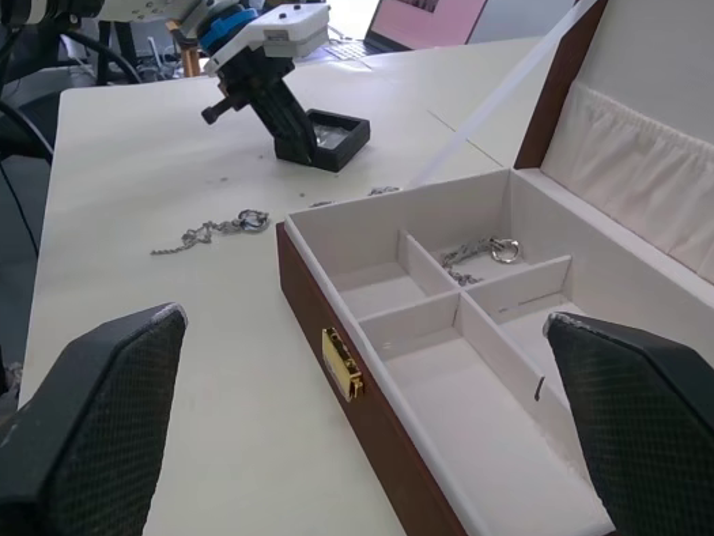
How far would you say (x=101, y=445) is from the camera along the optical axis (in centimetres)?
6.3

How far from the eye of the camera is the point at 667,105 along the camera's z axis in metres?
0.303

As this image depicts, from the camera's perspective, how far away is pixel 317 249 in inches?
12.99

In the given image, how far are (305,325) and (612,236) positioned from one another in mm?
182

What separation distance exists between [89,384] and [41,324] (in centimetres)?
29.4

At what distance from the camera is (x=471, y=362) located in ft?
0.949

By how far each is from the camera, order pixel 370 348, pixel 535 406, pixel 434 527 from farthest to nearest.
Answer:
1. pixel 535 406
2. pixel 370 348
3. pixel 434 527

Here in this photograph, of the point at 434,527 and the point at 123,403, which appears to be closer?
the point at 123,403

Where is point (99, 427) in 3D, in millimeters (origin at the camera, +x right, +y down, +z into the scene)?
(-31, 19, 62)

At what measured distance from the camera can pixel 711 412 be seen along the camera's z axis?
6.7cm

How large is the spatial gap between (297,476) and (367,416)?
4.3 centimetres

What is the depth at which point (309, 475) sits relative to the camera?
0.781 feet

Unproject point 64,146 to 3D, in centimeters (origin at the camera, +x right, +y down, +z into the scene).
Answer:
(-29.3, -12.2, 51.8)

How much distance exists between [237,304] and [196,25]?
25.9 cm

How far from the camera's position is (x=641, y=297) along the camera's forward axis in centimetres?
29.5

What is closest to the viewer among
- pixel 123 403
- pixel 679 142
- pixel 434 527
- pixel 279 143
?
pixel 123 403

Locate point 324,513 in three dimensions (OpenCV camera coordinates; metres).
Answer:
(-0.014, 0.105, 0.223)

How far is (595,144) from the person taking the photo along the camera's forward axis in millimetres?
340

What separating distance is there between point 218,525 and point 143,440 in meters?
0.164

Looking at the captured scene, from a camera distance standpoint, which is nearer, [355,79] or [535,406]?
[535,406]

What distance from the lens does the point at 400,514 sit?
22.0 cm

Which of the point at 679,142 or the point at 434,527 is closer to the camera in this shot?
the point at 434,527

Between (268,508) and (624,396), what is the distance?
0.184m
